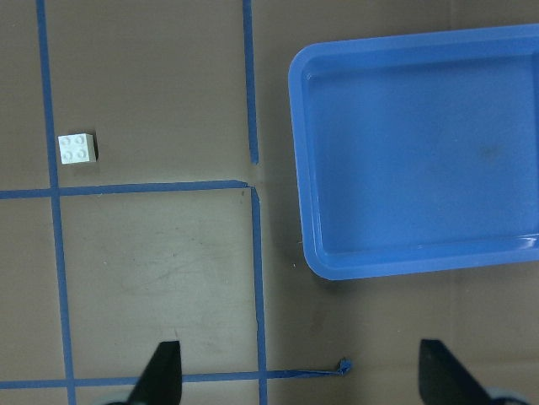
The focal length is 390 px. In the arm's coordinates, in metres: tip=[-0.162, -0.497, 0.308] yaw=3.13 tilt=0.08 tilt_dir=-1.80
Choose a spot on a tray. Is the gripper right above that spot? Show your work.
Tray: pixel (414, 126)
Where the gripper would land: (279, 242)
Error right in the picture ≈ 0.164 m
Error up in the picture ≈ 0.135 m
Picture right, in the arm's axes = (cos(yaw), sin(yaw)) = (cos(3.13), sin(3.13)) = (-1.000, 0.012)
Picture up, in the arm's axes = (-sin(yaw), cos(yaw)) = (-0.012, -1.000)
Move = error right × picture right + error up × picture up = 0.164 × (-1.000, 0.012) + 0.135 × (-0.012, -1.000) = (-0.166, -0.133) m
Goal = tip + move = (-0.162, -0.497) + (-0.166, -0.133) = (-0.328, -0.630) m
Length of the move = √((-0.166)² + (-0.133)²) = 0.213 m
Lined up (within 0.02 m)? 0.213 ≥ 0.02, so no
